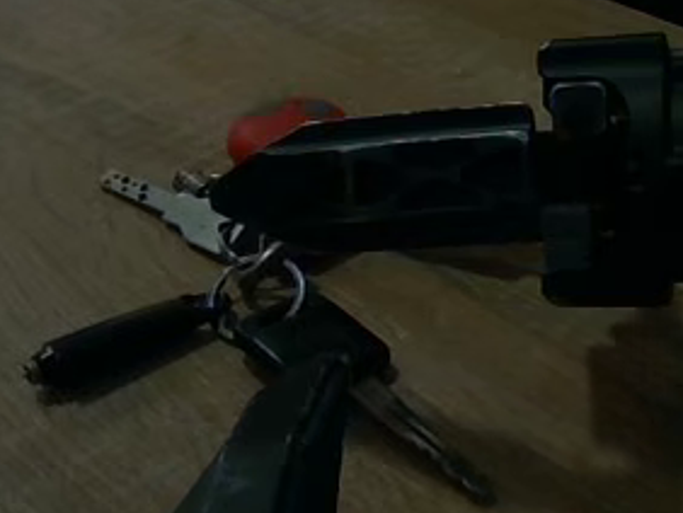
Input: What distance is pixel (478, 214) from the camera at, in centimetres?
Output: 20.4 centimetres
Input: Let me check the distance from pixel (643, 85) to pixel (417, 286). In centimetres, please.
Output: 10.3 centimetres
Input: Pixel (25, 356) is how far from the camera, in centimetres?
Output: 25.6 centimetres
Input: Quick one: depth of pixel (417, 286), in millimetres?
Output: 283 millimetres
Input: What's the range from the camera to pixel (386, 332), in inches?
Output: 10.5 inches
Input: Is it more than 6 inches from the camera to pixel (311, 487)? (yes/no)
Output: no
